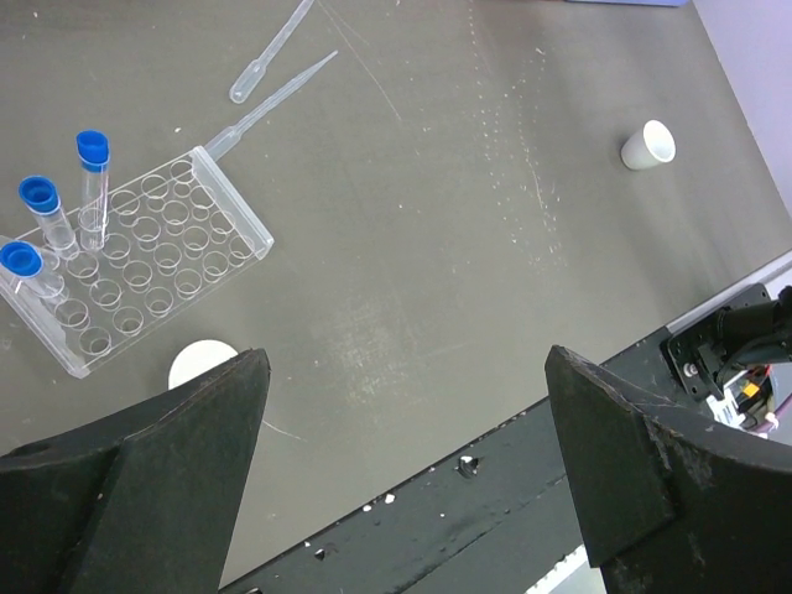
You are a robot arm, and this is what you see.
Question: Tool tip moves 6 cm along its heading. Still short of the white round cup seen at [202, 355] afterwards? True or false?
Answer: true

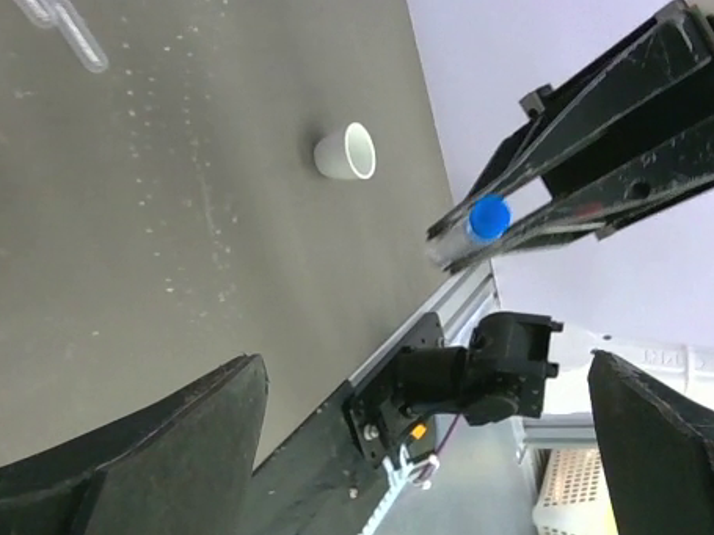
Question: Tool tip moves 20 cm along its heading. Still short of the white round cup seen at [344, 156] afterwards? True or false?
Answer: true

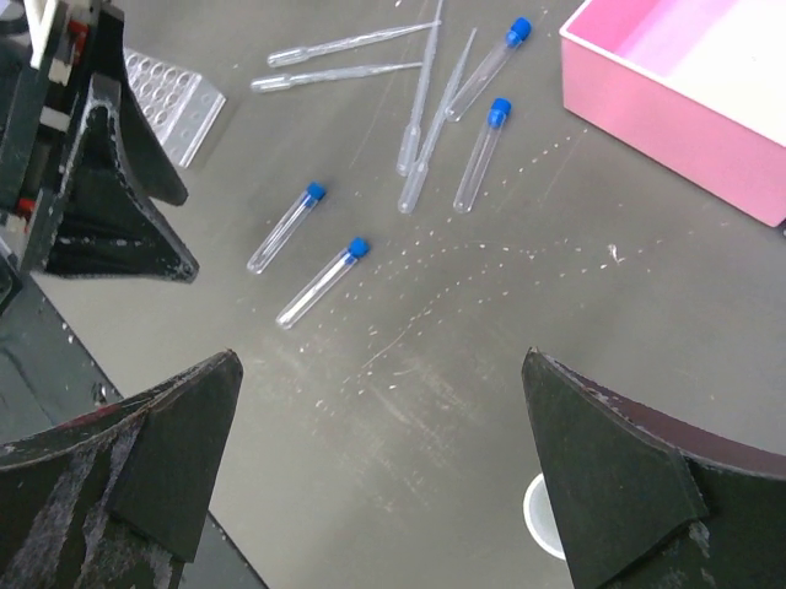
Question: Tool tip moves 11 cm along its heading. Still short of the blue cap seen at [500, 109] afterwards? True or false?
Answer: true

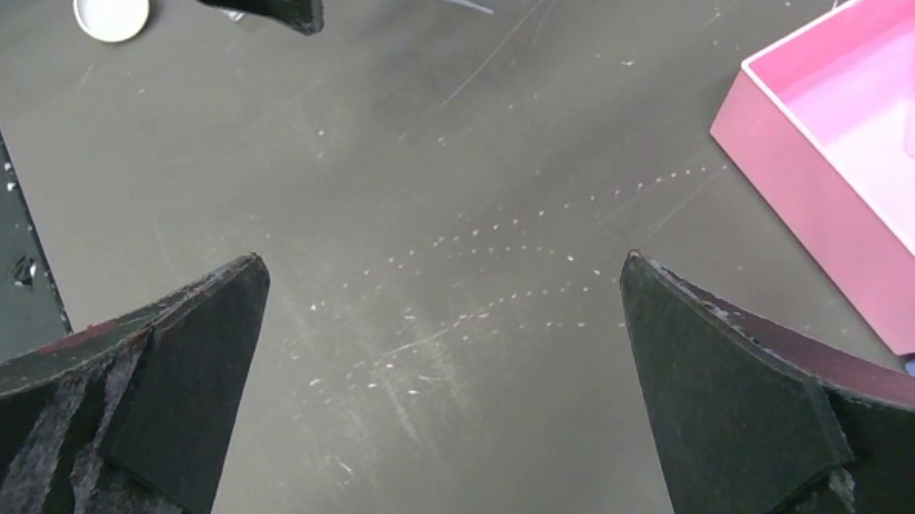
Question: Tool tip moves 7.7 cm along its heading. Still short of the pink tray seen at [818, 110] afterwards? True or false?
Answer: true

